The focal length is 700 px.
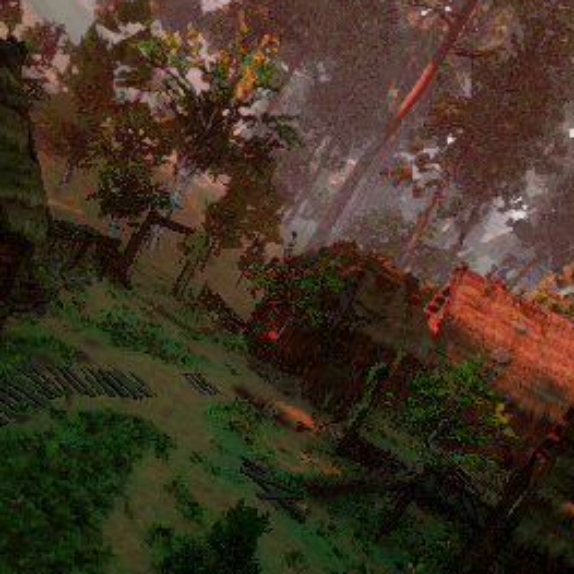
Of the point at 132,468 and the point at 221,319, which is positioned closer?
the point at 132,468

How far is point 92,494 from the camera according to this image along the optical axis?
1557cm

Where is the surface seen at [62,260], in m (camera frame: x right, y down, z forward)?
(-9.67, -1.09, 28.55)

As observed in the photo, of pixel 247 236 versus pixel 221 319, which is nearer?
pixel 221 319

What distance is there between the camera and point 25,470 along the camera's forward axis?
48.7 ft

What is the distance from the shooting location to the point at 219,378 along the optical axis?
2703cm

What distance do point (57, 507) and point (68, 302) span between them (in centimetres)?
1205

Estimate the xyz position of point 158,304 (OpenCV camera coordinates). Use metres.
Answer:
(-5.85, 0.80, 30.33)

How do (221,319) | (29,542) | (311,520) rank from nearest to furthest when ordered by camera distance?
(29,542), (311,520), (221,319)

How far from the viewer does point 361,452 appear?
1099 inches

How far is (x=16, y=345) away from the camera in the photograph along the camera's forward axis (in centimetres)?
2005

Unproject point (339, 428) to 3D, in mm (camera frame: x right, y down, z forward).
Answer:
(1909, 5863, 29400)

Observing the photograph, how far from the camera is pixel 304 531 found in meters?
19.2

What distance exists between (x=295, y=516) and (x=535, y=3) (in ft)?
220

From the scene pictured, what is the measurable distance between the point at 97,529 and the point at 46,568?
72.1 inches

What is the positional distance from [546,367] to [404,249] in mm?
37837

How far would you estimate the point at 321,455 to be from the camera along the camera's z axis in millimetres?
25493

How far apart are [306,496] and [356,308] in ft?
44.4

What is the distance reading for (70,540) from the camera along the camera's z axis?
45.8 feet

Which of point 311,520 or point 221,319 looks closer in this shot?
point 311,520

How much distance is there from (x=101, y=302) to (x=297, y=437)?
365 inches

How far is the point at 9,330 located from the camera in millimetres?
20893

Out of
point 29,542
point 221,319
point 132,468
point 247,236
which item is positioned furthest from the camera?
point 247,236
